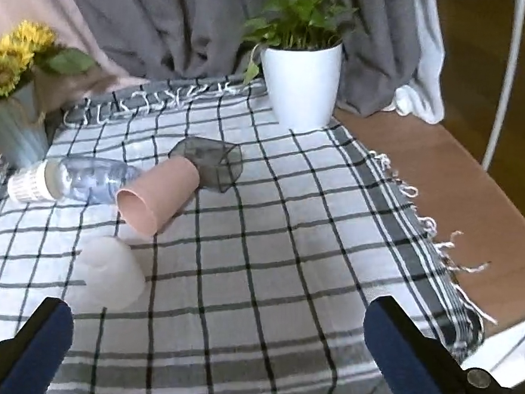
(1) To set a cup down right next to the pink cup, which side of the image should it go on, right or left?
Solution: left
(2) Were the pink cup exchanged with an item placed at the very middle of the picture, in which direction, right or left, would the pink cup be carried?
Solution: right
